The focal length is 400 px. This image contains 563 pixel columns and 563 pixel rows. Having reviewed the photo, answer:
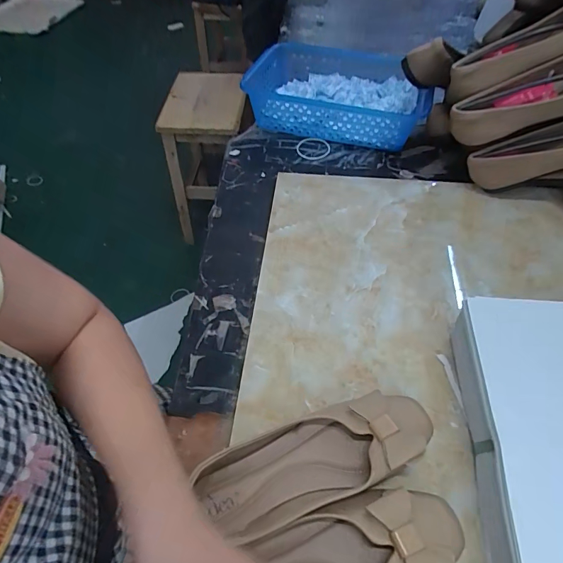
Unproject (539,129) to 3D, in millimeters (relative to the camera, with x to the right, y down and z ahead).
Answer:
(382, -225, 588)

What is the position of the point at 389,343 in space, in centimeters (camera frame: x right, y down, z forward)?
(13.0, 7.6, 47.4)

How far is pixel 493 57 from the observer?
571 mm

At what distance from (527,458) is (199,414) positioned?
0.35m

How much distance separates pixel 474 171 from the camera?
64.1 centimetres

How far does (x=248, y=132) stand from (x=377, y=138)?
0.807 feet

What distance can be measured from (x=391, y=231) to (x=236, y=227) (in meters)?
0.24

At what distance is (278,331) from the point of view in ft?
1.61

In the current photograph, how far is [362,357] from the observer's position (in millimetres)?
465

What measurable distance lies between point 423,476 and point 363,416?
8.7cm

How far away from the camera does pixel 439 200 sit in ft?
2.09

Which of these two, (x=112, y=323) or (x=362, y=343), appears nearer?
(x=112, y=323)

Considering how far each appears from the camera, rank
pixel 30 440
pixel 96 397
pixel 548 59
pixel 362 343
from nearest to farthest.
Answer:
1. pixel 30 440
2. pixel 96 397
3. pixel 362 343
4. pixel 548 59

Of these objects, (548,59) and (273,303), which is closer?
(273,303)

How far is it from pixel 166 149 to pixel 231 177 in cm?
61.9

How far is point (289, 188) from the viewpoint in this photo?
2.146 feet

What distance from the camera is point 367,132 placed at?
28.13 inches

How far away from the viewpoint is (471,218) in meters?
0.61

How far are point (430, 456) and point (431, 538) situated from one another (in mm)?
88

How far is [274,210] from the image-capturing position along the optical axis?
0.62 metres

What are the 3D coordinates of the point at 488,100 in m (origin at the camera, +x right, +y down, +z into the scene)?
(0.303, -0.265, 0.582)

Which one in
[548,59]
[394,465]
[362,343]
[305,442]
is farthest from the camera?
[548,59]

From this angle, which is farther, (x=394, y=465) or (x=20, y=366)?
(x=394, y=465)
